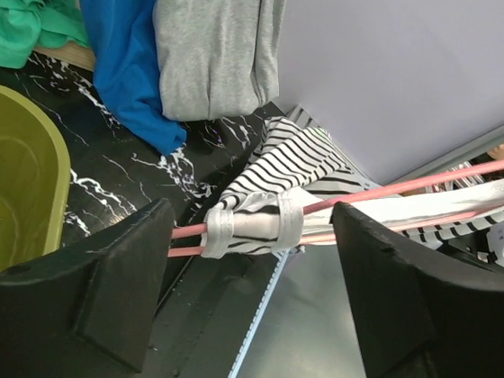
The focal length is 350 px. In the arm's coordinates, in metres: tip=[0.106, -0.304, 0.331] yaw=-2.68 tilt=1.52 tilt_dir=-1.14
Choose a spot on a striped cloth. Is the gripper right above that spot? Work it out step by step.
Striped cloth: at (244, 224)
Spot straight below the gripper: (76, 334)
Gap right in the picture ≈ 0.004 m
Gap up in the picture ≈ 0.000 m
Picture right, in the arm's axes = (cos(yaw), sin(yaw)) = (cos(-2.68), sin(-2.68)) = (-0.895, -0.445)
Picture up, in the arm's axes = (-sin(yaw), cos(yaw)) = (0.445, -0.895)
Move = gap right * picture right + gap up * picture up = 0.004 * (-0.895, -0.445) + 0.000 * (0.445, -0.895) = (-0.004, -0.002) m
Target = tip + move = (0.106, -0.304) + (-0.004, -0.002) = (0.102, -0.306) m
Length of the move = sqrt((-0.004)^2 + (-0.002)^2) = 0.004 m
Lined up (within 0.02 m)? 0.004 < 0.02, so yes
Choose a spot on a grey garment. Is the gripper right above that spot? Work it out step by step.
Grey garment: at (218, 11)
Spot straight below the gripper: (76, 334)
Gap right in the picture ≈ 0.033 m
Gap up in the picture ≈ 0.409 m
Picture right, in the arm's axes = (cos(yaw), sin(yaw)) = (cos(-2.68), sin(-2.68)) = (-0.895, -0.445)
Picture up, in the arm's axes = (-sin(yaw), cos(yaw)) = (0.445, -0.895)
Move = gap right * picture right + gap up * picture up = 0.033 * (-0.895, -0.445) + 0.409 * (0.445, -0.895) = (0.152, -0.381) m
Target = tip + move = (0.106, -0.304) + (0.152, -0.381) = (0.258, -0.685) m
Length of the move = sqrt(0.152^2 + (-0.381)^2) = 0.410 m
Lined up (within 0.02 m)? 0.410 >= 0.02, so no
